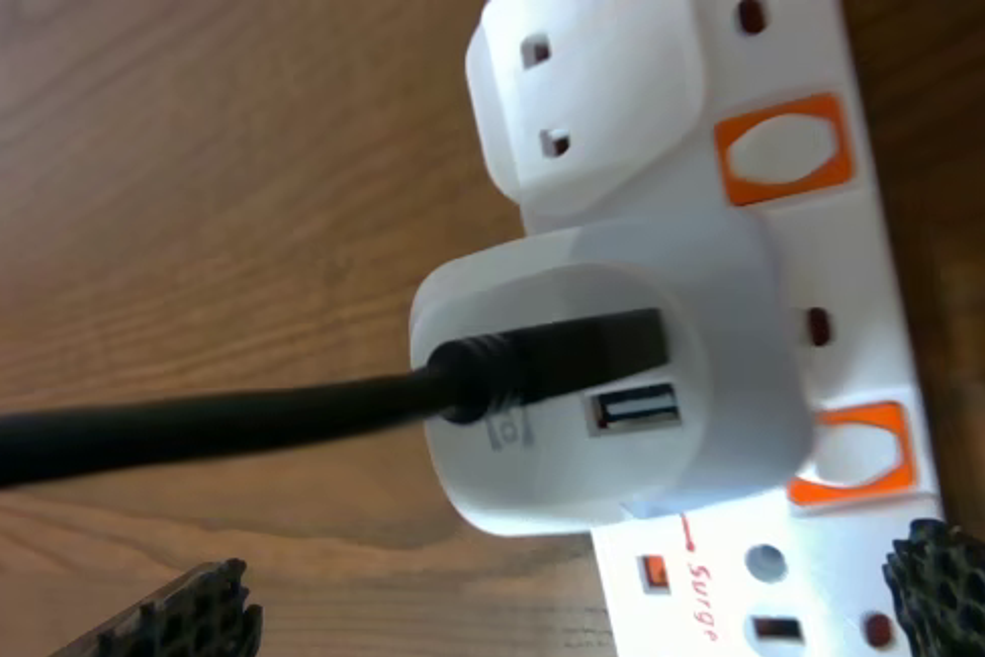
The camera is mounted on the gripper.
**Question:** Gripper needs to go left or right to reach the white adapter located at (676, 441)?
**Answer:** right

**Question:** Tell me the distance between the camera and the white adapter located at (676, 441). I need it in metres. Just the number.
**Answer:** 0.093

**Question:** Is the white adapter located at (676, 441) higher or lower than the gripper's aim point in the wrist camera, and by what distance in metres? Just the number. Count up as positive.
**Answer:** +0.022

